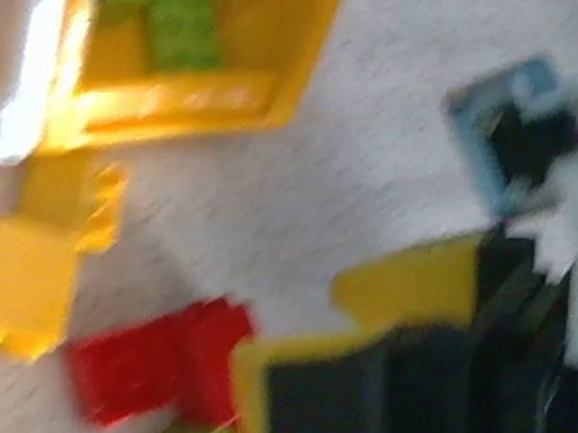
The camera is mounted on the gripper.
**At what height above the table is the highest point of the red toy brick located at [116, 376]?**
About 0.9 inches.

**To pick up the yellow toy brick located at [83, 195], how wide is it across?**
About 1.5 inches.

